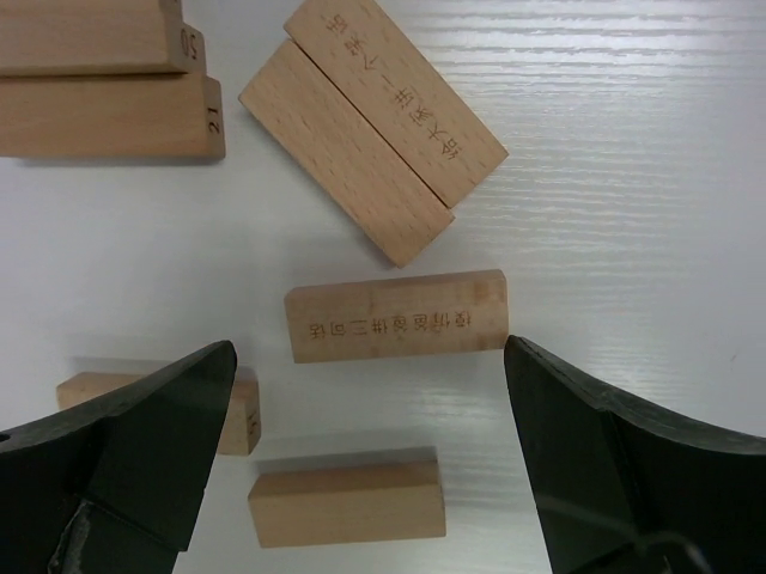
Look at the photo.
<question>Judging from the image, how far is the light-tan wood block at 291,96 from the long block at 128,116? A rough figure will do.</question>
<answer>54 mm.</answer>
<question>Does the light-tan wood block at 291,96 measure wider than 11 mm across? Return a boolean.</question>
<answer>True</answer>
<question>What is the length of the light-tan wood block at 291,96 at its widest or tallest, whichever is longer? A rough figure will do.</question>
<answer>75 mm.</answer>
